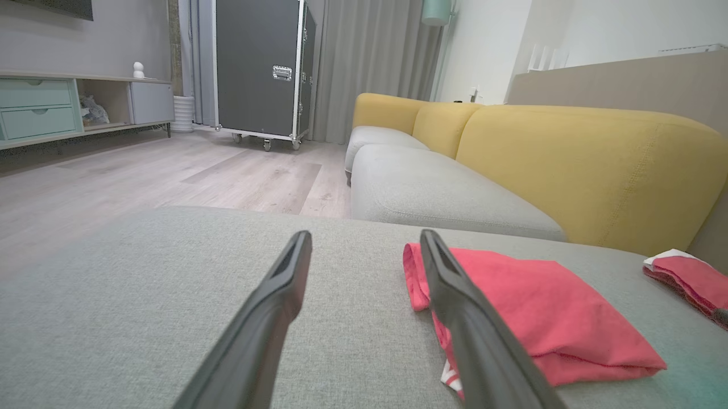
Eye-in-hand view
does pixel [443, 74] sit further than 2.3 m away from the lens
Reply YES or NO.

YES.

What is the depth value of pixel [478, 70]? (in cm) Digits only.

223.3

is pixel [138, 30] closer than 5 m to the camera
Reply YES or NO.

YES.

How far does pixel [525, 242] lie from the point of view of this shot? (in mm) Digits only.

507

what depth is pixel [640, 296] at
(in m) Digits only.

0.365

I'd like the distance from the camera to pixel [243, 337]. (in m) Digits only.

0.062

